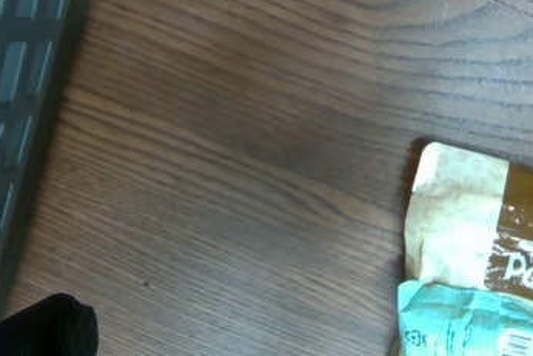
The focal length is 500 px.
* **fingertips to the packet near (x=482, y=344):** 7 in
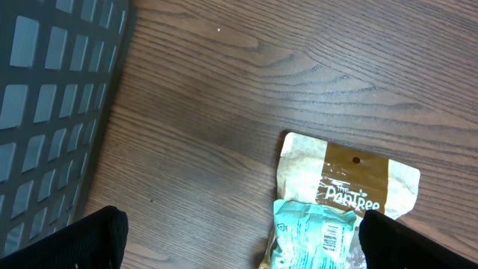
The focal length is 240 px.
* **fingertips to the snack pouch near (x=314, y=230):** 7 in
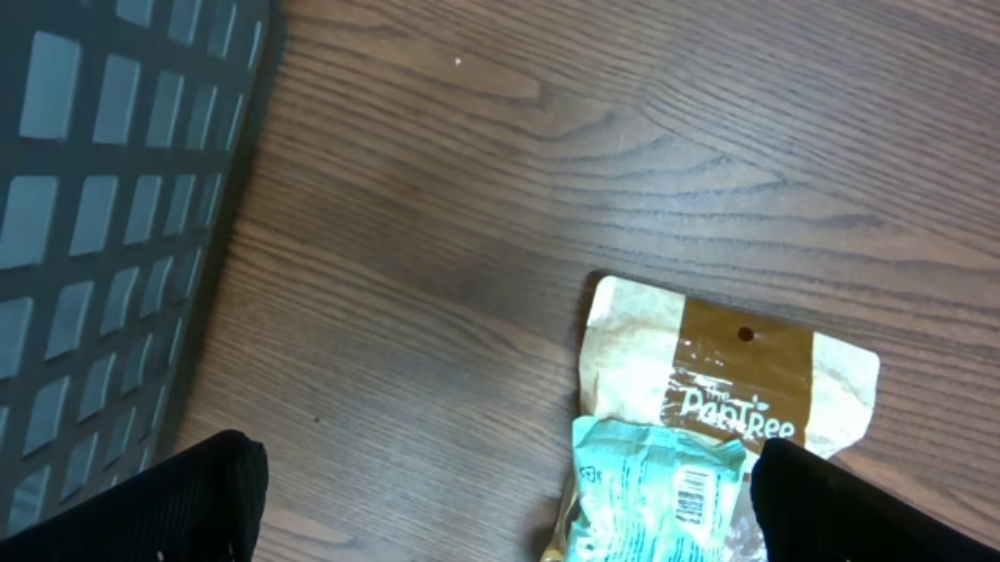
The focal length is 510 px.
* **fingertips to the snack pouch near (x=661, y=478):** 7 in
